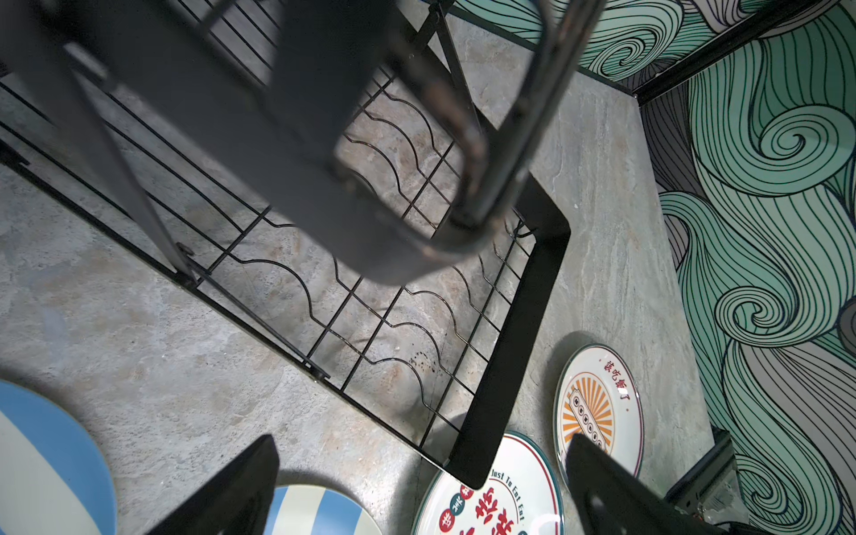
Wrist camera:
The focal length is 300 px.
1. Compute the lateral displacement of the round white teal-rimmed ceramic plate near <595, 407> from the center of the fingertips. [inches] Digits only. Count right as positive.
9.7
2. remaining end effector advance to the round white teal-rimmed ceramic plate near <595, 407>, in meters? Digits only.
0.234
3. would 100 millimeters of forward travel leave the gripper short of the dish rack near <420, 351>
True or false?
True
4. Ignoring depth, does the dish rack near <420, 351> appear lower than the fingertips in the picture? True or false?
False
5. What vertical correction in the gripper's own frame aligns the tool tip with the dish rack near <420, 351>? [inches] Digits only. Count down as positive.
4.4
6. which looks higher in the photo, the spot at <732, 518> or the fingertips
The fingertips
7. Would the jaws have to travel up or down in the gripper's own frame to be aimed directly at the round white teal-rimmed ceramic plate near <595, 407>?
down
